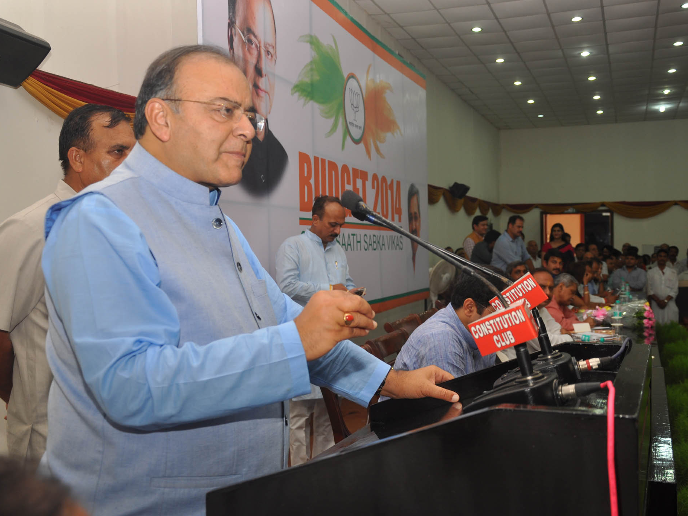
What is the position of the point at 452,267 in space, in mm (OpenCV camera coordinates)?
(1284, 113, 6887)

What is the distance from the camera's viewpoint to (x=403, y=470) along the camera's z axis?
70 centimetres

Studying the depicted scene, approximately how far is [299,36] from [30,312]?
2.96 m

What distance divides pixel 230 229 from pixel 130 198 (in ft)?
0.67

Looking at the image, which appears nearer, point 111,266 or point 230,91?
point 111,266

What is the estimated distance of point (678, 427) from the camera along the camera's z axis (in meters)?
2.54

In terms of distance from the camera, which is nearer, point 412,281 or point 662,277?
point 412,281

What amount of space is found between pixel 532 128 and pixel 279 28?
10.7 meters

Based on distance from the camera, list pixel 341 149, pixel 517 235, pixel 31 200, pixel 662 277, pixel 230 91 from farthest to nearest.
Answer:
pixel 662 277, pixel 517 235, pixel 341 149, pixel 31 200, pixel 230 91

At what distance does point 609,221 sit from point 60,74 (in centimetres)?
1252

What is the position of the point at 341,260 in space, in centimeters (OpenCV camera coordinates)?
(-1, 2, 396)

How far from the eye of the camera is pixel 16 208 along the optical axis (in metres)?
2.50

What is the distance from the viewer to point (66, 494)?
15.2 inches

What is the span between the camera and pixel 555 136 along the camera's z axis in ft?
43.0

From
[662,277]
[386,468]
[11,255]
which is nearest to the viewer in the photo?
[386,468]

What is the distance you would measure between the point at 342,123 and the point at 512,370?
389 centimetres

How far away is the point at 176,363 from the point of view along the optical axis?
29.6 inches

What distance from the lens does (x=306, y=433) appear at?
127 inches

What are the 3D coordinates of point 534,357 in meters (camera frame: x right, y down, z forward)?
(0.36, 0.18, 1.09)

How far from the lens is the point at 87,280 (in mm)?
772

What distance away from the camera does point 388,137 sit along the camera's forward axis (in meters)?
5.72

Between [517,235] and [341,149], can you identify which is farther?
[517,235]

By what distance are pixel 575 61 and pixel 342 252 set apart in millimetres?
6170
